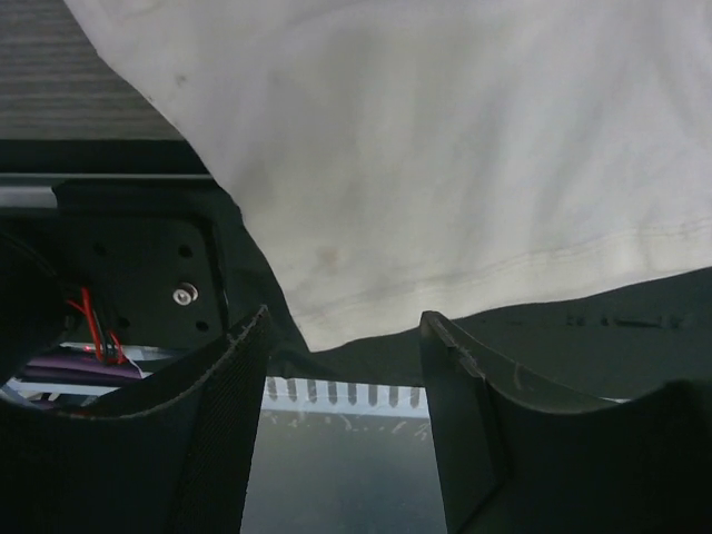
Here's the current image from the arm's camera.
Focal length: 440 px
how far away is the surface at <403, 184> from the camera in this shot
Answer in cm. Close to 17.8 cm.
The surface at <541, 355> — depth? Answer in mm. About 211 mm from the camera.
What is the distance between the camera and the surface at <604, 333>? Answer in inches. It's about 7.9 in away.
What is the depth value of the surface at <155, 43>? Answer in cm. Around 16.1 cm.
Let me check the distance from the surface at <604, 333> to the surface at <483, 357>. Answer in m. roughly 0.132 m
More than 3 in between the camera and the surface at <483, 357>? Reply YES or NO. YES.
